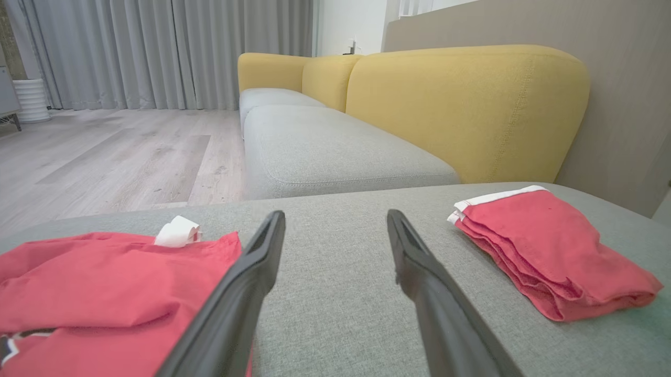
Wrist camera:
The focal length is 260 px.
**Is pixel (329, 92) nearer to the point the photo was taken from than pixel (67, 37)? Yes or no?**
yes

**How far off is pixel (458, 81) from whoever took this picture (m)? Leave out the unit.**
0.77

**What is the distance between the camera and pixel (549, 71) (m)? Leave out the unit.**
0.60

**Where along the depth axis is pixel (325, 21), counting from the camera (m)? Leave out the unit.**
2.70

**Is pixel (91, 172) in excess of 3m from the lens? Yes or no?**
no

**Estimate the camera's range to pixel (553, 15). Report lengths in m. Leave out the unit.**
0.76

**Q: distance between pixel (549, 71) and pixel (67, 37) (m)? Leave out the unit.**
3.90

